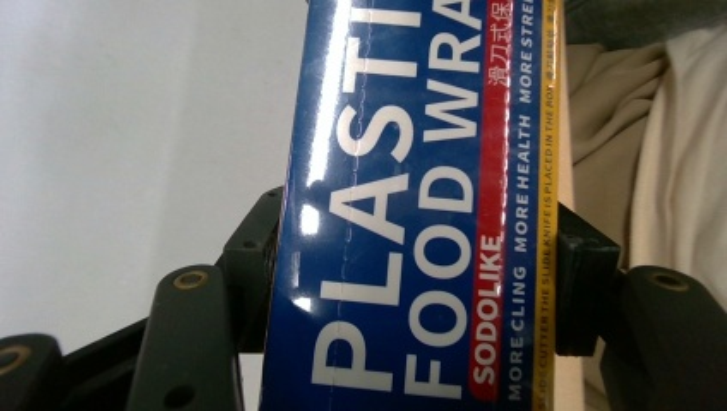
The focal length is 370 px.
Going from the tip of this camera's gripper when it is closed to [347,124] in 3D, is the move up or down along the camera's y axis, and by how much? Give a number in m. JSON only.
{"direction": "up", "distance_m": 0.020}

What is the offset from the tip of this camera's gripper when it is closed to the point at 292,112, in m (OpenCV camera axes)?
(-0.046, -0.049, 0.074)

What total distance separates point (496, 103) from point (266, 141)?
0.421ft

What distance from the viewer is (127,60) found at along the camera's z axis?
18.2 centimetres

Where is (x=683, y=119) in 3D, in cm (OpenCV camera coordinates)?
(18.3, -5.0, 21.1)

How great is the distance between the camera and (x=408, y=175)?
0.254 ft

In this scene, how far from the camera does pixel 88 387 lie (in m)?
0.06

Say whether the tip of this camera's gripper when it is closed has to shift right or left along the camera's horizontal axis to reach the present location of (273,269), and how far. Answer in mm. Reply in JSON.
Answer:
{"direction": "left", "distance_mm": 29}

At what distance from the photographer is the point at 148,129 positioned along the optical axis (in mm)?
177

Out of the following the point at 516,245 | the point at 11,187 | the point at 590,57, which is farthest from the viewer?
the point at 590,57

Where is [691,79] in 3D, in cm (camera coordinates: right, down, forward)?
(19.5, -7.5, 22.0)

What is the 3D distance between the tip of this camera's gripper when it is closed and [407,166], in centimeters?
3.5

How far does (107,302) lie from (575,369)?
0.23 m

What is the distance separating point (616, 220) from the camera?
0.717 ft

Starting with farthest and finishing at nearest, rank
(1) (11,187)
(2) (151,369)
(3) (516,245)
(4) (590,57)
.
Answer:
1. (4) (590,57)
2. (1) (11,187)
3. (3) (516,245)
4. (2) (151,369)

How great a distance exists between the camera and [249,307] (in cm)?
7.6

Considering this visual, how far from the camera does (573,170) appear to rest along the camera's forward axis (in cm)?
22.9

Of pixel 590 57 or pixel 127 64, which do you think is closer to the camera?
pixel 127 64

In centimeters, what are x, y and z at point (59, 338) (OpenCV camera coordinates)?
(-13.0, 5.7, 15.8)

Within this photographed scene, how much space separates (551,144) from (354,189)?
42mm

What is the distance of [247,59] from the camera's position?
188 mm

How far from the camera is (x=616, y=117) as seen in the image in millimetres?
228

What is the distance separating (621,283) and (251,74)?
177 mm

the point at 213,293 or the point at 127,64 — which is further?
the point at 127,64

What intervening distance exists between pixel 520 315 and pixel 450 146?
1.44 inches

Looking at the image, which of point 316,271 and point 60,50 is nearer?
point 316,271

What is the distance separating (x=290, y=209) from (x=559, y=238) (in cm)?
5.5
